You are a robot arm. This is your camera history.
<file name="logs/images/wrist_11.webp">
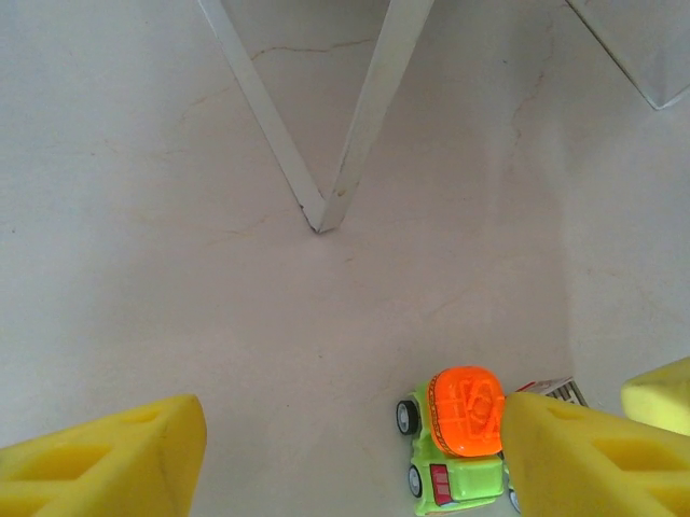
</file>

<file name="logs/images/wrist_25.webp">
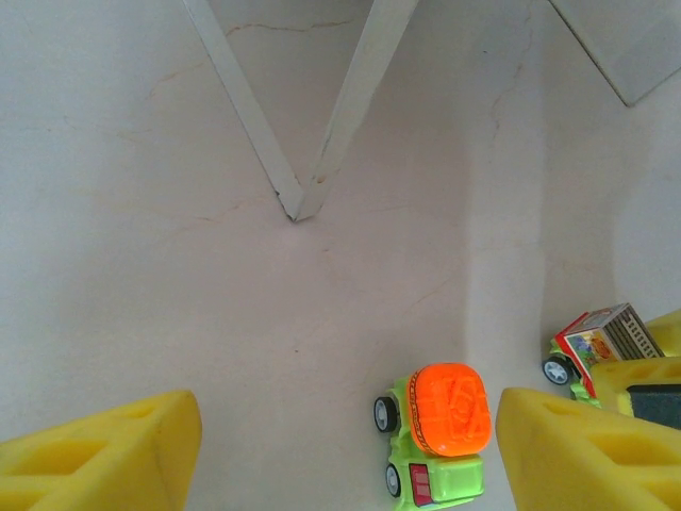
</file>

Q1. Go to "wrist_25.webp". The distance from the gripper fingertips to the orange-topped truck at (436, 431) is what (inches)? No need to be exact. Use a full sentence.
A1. The distance separating the orange-topped truck at (436, 431) from the fingertips is 2 inches.

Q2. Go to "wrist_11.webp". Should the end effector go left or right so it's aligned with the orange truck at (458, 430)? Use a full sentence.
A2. Measured against the claw, the orange truck at (458, 430) lies right.

